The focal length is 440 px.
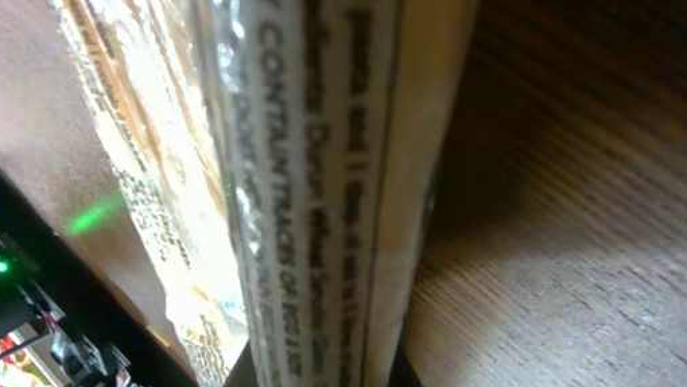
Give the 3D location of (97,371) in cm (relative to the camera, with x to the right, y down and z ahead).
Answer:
(-18.3, 13.3, 31.4)

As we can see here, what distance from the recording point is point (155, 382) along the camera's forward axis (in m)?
0.302

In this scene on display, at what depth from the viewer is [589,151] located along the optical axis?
63mm

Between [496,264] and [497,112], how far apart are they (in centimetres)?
3.1

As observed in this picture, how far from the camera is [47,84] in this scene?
6.75 inches

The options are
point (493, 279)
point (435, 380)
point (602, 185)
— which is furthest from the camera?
point (435, 380)

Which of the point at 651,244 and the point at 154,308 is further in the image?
the point at 154,308

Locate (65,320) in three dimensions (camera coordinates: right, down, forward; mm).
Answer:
(-201, 91, 303)

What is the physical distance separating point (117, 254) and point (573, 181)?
0.240 metres

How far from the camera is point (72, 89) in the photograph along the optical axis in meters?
0.161

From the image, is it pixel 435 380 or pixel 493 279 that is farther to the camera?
pixel 435 380

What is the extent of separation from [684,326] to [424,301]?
0.155 feet

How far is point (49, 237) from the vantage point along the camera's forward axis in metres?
0.324

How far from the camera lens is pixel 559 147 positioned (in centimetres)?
6.5

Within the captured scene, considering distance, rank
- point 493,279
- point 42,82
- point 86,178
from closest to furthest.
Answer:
point 493,279 → point 42,82 → point 86,178

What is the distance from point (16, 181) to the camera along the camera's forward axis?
0.300m

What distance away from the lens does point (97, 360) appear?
1.000 feet

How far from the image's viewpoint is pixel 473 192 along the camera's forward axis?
7.8 cm

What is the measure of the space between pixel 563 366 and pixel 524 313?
0.013m

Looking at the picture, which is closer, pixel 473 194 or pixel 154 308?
pixel 473 194

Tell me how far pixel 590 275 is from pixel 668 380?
0.074ft

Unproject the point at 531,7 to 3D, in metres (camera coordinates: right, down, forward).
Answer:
(0.024, -0.024, 0.058)

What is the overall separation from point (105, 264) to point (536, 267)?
266 mm
